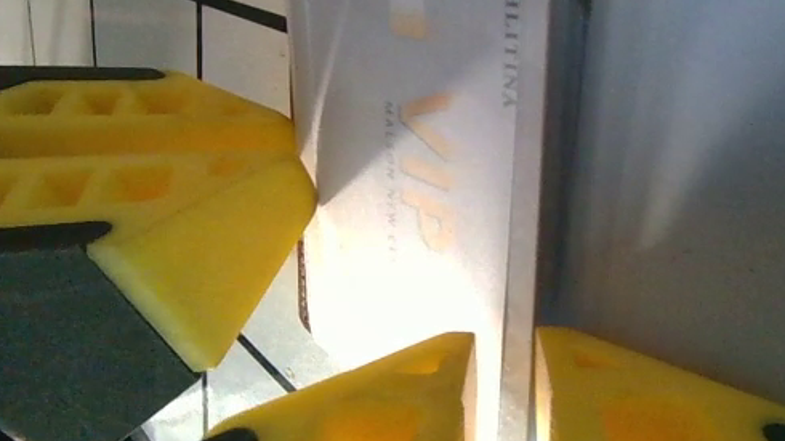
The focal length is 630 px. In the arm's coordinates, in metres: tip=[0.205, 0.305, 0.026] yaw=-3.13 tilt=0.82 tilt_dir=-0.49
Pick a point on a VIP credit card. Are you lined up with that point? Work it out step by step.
VIP credit card: at (426, 154)
Spot straight below the gripper: (523, 352)
Gap right in the picture: about -0.019 m
Gap up in the picture: about 0.029 m
Picture right, in the arm's axes = (cos(yaw), sin(yaw)) = (cos(-3.13), sin(-3.13)) = (-1.000, -0.012)
Picture up, in the arm's axes = (-sin(yaw), cos(yaw)) = (0.012, -1.000)
Move = gap right * picture right + gap up * picture up = -0.019 * (-1.000, -0.012) + 0.029 * (0.012, -1.000) = (0.019, -0.029) m
Goal = tip + move = (0.205, 0.305) + (0.019, -0.029) = (0.224, 0.276) m
Length of the move = sqrt(0.019^2 + (-0.029)^2) = 0.035 m
Lined up (within 0.02 m)? 0.035 >= 0.02, so no
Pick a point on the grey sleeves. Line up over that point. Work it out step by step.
Grey sleeves: at (779, 154)
Spot straight below the gripper: (523, 352)
Gap right in the picture: about 0.033 m
Gap up in the picture: about 0.033 m
Picture right, in the arm's axes = (cos(yaw), sin(yaw)) = (cos(-3.13), sin(-3.13)) = (-1.000, -0.012)
Picture up, in the arm's axes = (-sin(yaw), cos(yaw)) = (0.012, -1.000)
Move = gap right * picture right + gap up * picture up = 0.033 * (-1.000, -0.012) + 0.033 * (0.012, -1.000) = (-0.033, -0.033) m
Goal = tip + move = (0.205, 0.305) + (-0.033, -0.033) = (0.172, 0.272) m
Length of the move = sqrt((-0.033)^2 + (-0.033)^2) = 0.047 m
Lined up already (within 0.02 m)? 0.047 >= 0.02, so no
